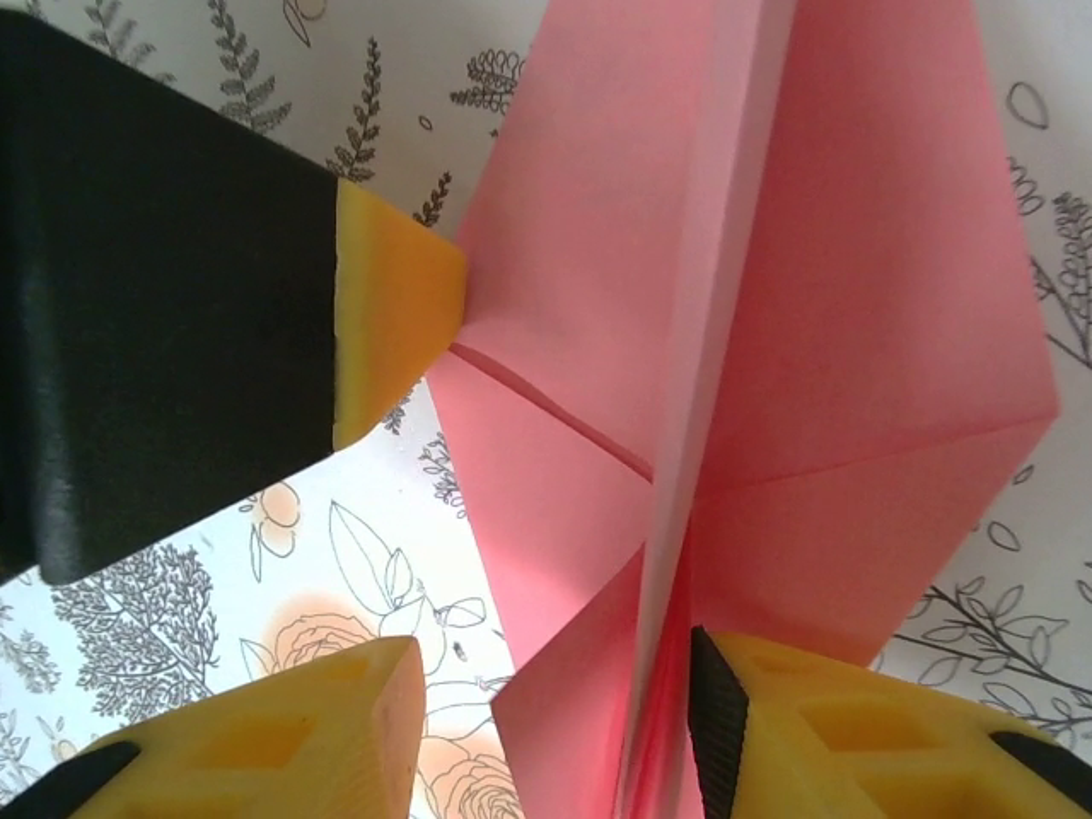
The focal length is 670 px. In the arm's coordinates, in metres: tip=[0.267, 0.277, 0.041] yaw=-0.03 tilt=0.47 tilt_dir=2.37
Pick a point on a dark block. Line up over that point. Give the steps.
Dark block: pixel (168, 238)
Where the gripper would land: (585, 625)
Offset right in the image ≈ -0.031 m
Offset up in the image ≈ 0.056 m
Image right, in the arm's axes = (cos(yaw), sin(yaw)) = (cos(-0.03), sin(-0.03)) = (1.000, -0.030)
Image up, in the arm's axes = (-sin(yaw), cos(yaw)) = (0.030, 1.000)
Move = offset right × image right + offset up × image up = -0.031 × (1.000, -0.030) + 0.056 × (0.030, 1.000) = (-0.029, 0.057) m
Goal = tip + move = (0.267, 0.277) + (-0.029, 0.057) = (0.238, 0.334) m
Distance to move = √((-0.029)² + 0.057²) = 0.064 m
Lined up before moving (within 0.02 m)? 0.064 ≥ 0.02, so no
